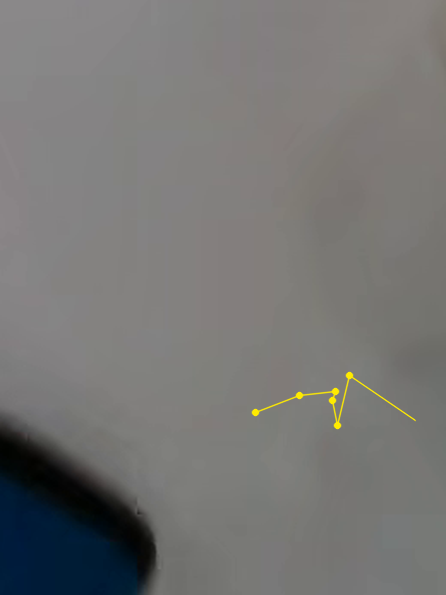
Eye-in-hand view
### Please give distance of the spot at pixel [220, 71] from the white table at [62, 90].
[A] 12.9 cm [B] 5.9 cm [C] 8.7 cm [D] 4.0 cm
[D] 4.0 cm

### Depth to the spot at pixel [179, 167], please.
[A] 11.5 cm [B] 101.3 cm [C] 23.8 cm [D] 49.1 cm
[C] 23.8 cm

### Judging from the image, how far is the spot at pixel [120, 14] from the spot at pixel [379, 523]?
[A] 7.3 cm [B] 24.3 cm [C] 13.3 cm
[C] 13.3 cm

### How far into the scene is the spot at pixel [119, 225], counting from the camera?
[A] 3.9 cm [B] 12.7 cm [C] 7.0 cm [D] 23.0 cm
[D] 23.0 cm

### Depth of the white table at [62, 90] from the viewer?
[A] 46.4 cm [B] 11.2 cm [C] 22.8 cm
[C] 22.8 cm

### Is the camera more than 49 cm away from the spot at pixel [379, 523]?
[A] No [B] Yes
[A] No

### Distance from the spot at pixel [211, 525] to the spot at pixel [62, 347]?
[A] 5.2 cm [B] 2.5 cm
[A] 5.2 cm

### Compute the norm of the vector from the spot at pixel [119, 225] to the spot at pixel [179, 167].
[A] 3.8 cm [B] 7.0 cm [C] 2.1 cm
[C] 2.1 cm

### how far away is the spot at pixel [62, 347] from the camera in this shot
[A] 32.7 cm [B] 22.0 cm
[B] 22.0 cm

